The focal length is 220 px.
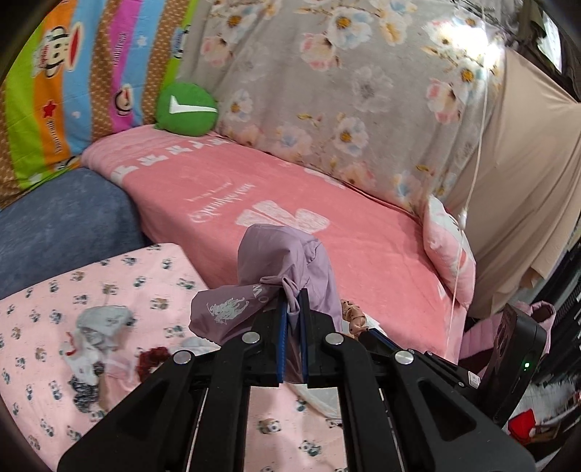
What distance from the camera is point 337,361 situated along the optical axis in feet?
0.230

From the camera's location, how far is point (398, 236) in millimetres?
792

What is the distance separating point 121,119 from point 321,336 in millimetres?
1130

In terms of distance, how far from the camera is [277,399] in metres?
0.295

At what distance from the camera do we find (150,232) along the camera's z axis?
62.0 centimetres

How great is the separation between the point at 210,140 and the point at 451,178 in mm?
1168

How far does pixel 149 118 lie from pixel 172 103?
145 millimetres

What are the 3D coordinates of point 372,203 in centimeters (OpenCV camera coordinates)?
(34.6, -15.7, 96.2)

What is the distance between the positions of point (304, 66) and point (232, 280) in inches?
35.31

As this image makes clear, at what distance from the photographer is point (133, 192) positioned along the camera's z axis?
54.8 centimetres

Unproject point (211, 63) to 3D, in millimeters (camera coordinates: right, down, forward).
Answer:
(-431, -894, 823)

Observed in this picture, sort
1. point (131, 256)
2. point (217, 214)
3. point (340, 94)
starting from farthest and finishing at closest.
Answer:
point (340, 94) → point (217, 214) → point (131, 256)

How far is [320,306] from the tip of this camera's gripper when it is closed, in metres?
0.025

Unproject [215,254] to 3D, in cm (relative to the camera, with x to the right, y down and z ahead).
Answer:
(-19.3, 3.9, 51.4)

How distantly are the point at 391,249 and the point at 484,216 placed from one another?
0.630m

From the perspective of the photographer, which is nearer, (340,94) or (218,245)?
(218,245)

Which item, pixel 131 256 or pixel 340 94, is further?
pixel 340 94

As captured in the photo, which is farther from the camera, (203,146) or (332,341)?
(203,146)

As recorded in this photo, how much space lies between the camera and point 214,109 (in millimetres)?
1004

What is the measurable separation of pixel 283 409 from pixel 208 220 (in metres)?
0.445

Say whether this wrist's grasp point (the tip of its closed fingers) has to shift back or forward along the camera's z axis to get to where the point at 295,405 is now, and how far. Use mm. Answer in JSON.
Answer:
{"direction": "forward", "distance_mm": 162}

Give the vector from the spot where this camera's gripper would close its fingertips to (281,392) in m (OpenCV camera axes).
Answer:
(-0.024, 0.221, 0.176)

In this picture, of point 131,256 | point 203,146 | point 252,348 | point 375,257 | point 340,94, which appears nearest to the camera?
point 252,348

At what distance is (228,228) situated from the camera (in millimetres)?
524

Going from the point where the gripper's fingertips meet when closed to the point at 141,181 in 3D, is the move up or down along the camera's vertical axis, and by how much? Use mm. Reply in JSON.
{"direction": "up", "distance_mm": 209}

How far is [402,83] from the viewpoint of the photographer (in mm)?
681

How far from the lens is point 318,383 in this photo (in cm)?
6.6
